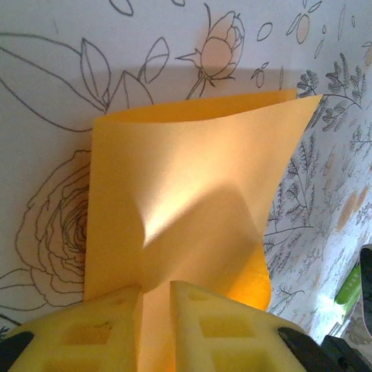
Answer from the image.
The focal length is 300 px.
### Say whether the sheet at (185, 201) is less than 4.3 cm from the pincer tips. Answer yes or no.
yes

